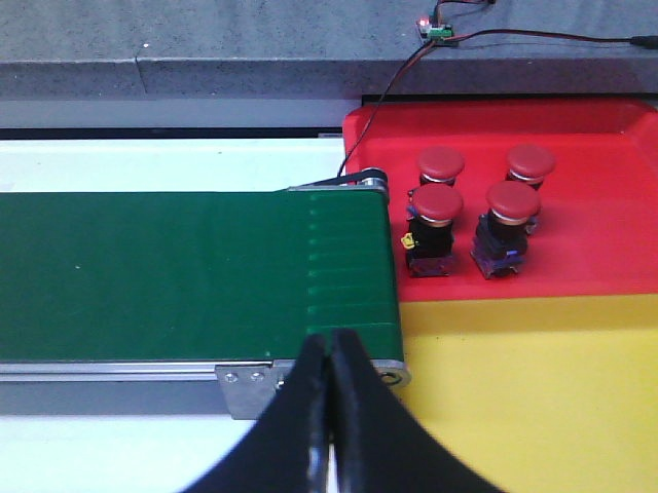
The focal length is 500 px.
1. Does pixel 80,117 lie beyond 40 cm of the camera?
yes
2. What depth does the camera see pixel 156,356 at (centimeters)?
about 30.1 cm
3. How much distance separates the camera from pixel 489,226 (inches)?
about 15.5 in
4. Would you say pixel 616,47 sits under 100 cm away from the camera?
yes
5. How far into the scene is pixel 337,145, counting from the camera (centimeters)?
about 55.0 cm
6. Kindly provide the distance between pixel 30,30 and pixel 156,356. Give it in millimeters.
about 424 mm
